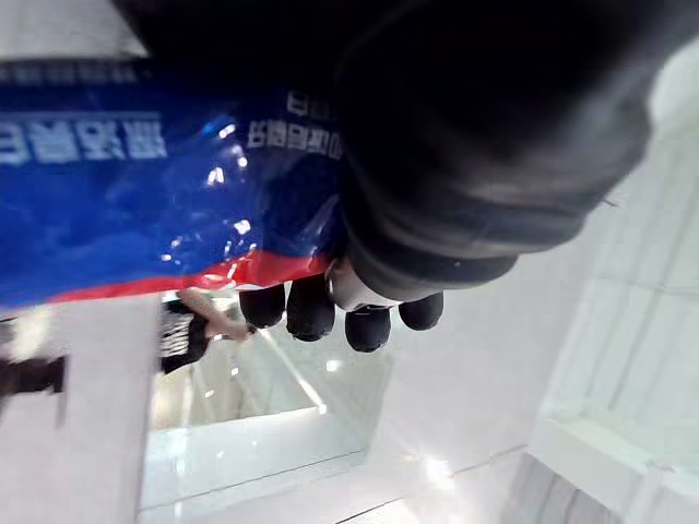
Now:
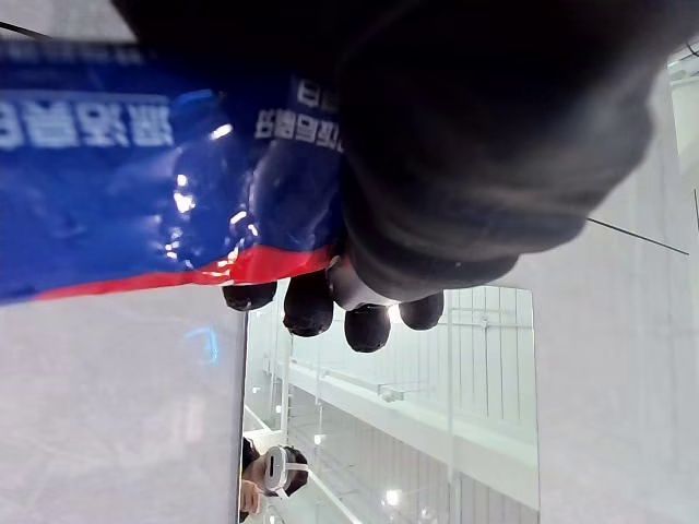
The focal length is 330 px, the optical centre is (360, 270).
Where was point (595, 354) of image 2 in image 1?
hidden
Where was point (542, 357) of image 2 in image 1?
hidden
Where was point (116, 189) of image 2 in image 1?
on the gripper
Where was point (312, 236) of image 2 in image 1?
on the gripper
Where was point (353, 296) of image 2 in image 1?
on the gripper
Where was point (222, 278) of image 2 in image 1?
on the gripper
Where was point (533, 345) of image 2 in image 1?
hidden
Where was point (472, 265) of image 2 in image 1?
on the gripper
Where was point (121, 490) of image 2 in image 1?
hidden
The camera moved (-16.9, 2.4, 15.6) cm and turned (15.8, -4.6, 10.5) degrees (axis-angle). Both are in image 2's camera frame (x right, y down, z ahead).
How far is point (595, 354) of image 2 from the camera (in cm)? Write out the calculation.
Match in image 1: hidden, so can't triangulate
Depth: about 78.6 cm
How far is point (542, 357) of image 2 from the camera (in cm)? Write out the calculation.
Match in image 1: hidden, so can't triangulate
Depth: about 77.1 cm
